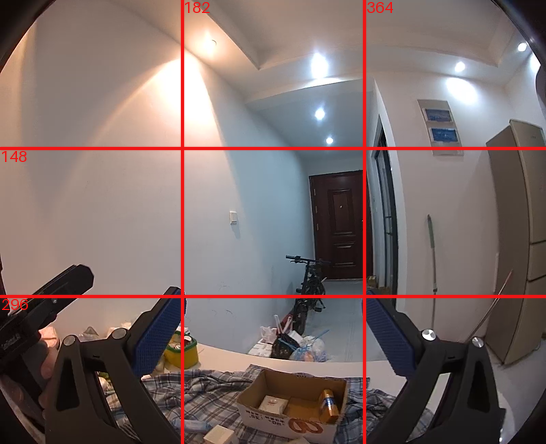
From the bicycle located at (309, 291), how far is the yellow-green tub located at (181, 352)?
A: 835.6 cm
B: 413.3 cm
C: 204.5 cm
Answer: C: 204.5 cm
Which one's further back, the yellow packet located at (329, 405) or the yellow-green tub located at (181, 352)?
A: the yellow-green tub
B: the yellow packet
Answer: A: the yellow-green tub
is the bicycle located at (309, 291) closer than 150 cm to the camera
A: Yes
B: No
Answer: B: No
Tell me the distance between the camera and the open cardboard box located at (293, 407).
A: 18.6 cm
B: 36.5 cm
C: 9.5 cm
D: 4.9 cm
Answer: B: 36.5 cm
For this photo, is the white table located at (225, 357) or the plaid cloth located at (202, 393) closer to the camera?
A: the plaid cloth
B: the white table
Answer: A: the plaid cloth
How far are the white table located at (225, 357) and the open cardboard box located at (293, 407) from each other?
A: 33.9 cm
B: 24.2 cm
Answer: A: 33.9 cm
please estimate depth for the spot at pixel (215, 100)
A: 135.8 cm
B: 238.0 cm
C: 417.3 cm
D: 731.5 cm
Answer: A: 135.8 cm
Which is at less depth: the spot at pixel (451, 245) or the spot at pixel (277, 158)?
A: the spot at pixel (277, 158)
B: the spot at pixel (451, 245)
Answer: B: the spot at pixel (451, 245)
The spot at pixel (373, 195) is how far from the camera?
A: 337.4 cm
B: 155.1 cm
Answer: A: 337.4 cm
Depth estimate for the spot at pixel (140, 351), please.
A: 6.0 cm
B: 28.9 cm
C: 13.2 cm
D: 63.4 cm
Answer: A: 6.0 cm
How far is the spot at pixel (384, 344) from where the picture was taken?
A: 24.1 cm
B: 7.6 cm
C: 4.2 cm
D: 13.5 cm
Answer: B: 7.6 cm
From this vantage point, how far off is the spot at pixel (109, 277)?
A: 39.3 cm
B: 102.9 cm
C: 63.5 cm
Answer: C: 63.5 cm
